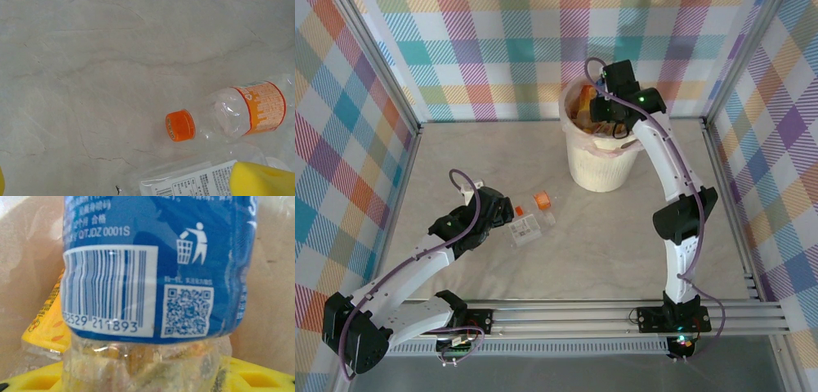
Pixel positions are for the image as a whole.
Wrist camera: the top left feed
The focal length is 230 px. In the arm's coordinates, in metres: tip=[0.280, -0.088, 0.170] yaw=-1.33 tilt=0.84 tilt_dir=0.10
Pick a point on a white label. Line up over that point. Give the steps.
White label: pixel (187, 195)
Where the gripper would land: (92, 177)
Error right in the image ≈ 0.077 m
Error up in the image ≈ -0.016 m
Image right, in the arm's axes = (cos(yaw), sin(yaw)) = (cos(-1.33), sin(-1.33)) = (0.238, -0.971)
Image up, in the arm's axes = (-sin(yaw), cos(yaw)) = (0.971, 0.238)
Move = error right · image right + error up · image up = 0.077 · (0.238, -0.971) + (-0.016) · (0.971, 0.238) = (0.003, -0.079) m
Target = tip + move = (0.280, -0.088) + (0.003, -0.079) = (0.283, -0.167) m
Length of the move = √(0.003² + (-0.079)²) = 0.079 m
Already lined up (within 0.02 m)? 0.079 ≥ 0.02, so no
